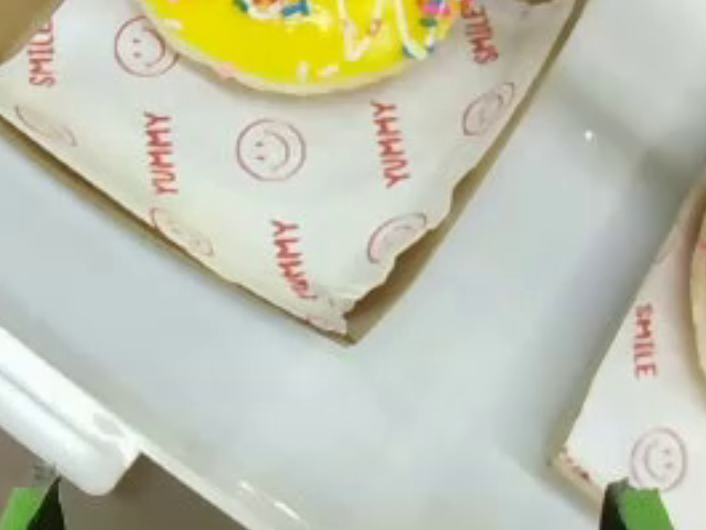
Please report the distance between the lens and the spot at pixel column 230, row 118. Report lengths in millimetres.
247
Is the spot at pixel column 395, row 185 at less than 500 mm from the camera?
yes
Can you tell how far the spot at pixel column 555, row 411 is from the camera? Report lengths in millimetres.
254
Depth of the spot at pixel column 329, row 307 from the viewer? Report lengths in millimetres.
240
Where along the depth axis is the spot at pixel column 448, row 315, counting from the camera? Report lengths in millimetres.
251
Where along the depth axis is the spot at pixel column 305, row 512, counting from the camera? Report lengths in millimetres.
236
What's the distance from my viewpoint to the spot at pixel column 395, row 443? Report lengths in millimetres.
244
